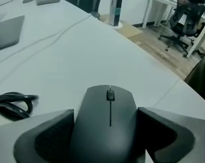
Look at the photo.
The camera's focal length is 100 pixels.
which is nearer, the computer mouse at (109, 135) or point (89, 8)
The computer mouse at (109, 135).
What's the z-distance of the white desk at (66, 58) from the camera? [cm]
Around 16.8 centimetres.
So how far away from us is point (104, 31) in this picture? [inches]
Around 9.6 inches.
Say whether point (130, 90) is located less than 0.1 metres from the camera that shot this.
Nope.
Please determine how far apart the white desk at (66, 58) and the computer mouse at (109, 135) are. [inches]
Around 5.5 inches.
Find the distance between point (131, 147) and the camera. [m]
Around 0.075 metres.
